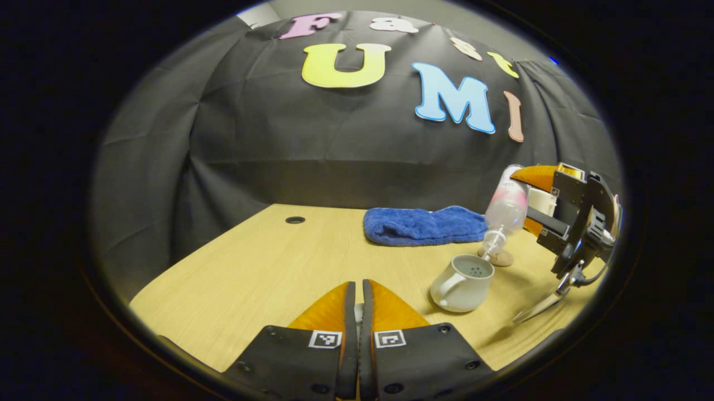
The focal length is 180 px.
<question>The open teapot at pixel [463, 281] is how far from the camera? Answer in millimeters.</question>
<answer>160 millimeters</answer>
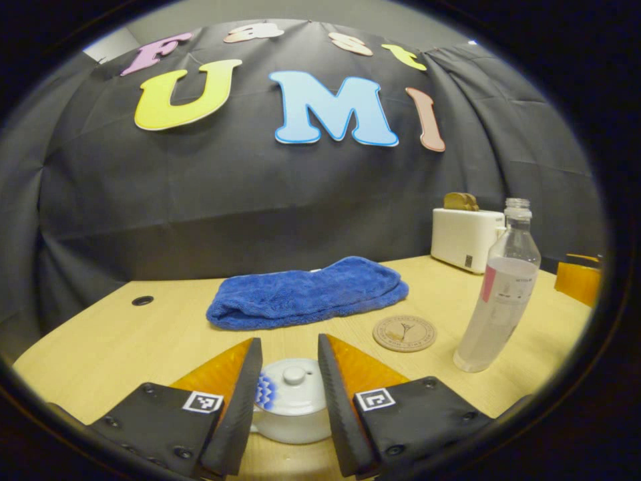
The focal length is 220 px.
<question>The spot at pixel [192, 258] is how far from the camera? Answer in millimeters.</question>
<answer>497 millimeters</answer>
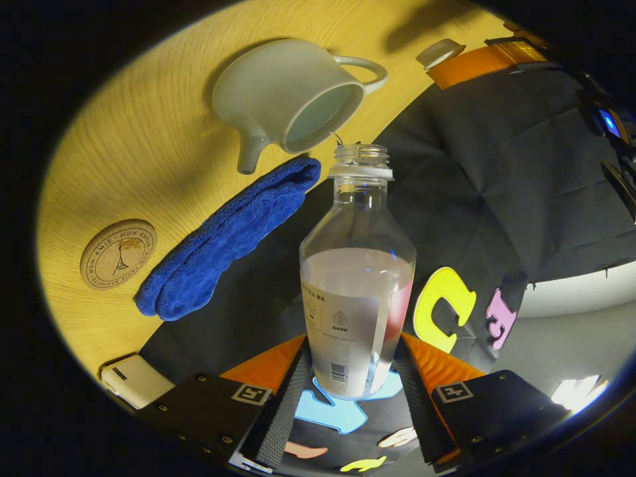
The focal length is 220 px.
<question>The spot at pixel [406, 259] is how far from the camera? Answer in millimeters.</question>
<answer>82 millimeters</answer>
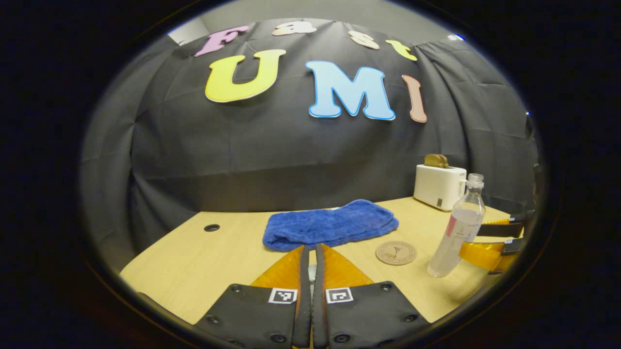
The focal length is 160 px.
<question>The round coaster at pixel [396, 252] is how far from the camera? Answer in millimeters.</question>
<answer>270 millimeters</answer>
